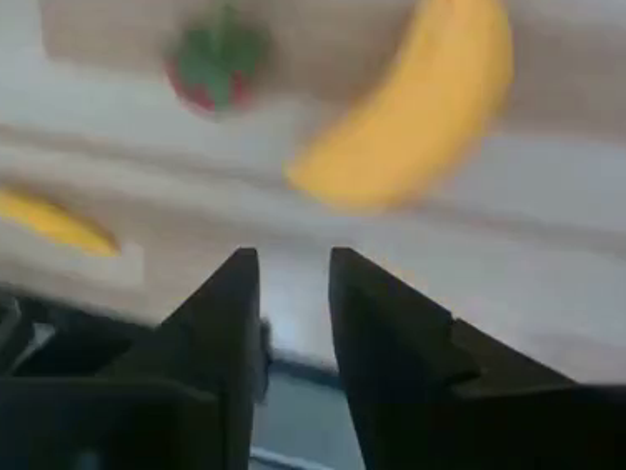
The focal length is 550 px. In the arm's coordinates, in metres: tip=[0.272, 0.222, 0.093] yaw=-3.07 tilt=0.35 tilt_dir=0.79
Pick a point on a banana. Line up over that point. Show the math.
Banana: pixel (408, 87)
Where the gripper would land: (353, 65)
Error right in the image ≈ 0.019 m
Error up in the image ≈ 0.006 m, after correcting for the viewing angle (in raw pixels, the point is below the landing spot)
Image right, in the arm's axes = (cos(yaw), sin(yaw)) = (cos(-3.07), sin(-3.07)) = (-0.997, -0.072)
Image up, in the arm's axes = (-sin(yaw), cos(yaw)) = (0.072, -0.997)
Move = error right × image right + error up × image up = 0.019 × (-0.997, -0.072) + 0.006 × (0.072, -0.997) = (-0.019, -0.007) m
Target = tip + move = (0.272, 0.222) + (-0.019, -0.007) = (0.253, 0.215) m
Length of the move = √((-0.019)² + (-0.007)²) = 0.02025 m
Lined up to begin with (within 0.02 m)? 0.02025 ≥ 0.02, so no
